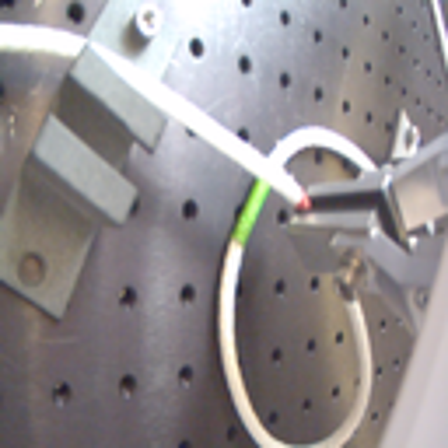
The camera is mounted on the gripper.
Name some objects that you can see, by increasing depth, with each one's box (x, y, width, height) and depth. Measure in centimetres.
- gray metal bracket: [0, 0, 178, 318], 8.6 cm
- metal screw: [18, 252, 28, 35], 10.8 cm
- metal screw: [133, 4, 28, 38], 12.0 cm

